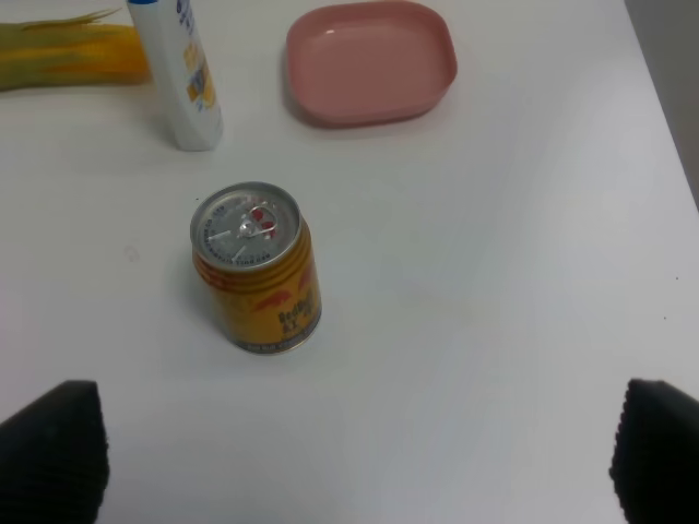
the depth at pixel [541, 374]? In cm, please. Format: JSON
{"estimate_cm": 38.3}
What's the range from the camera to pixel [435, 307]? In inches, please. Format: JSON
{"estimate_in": 16.3}
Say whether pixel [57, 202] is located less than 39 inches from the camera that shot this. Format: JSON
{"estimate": true}
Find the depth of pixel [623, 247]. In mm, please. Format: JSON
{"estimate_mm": 433}
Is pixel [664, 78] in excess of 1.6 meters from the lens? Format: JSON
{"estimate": false}
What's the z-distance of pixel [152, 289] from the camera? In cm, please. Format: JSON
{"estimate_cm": 43.2}
